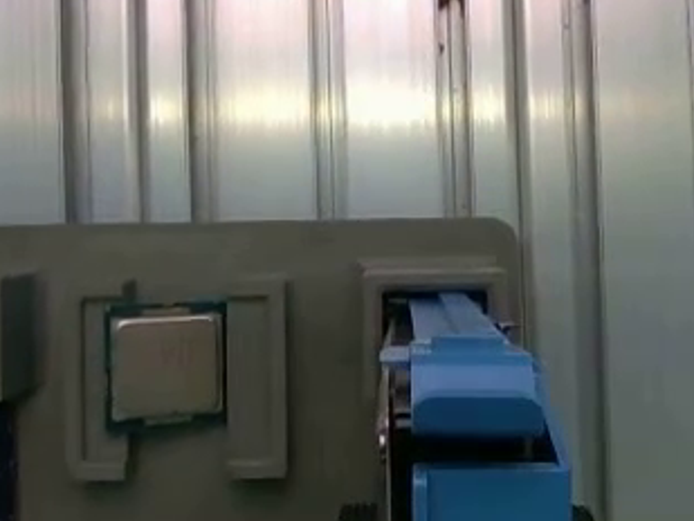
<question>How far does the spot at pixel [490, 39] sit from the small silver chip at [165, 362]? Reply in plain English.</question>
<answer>~5.5 inches</answer>
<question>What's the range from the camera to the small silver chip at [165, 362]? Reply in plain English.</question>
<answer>10.5 inches or so.</answer>
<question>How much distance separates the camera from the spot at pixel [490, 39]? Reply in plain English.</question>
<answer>Approximately 10.9 inches.</answer>
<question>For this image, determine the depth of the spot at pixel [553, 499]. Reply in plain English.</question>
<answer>4.6 inches from the camera.</answer>
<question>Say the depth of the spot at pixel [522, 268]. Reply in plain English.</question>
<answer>11.0 inches from the camera.</answer>
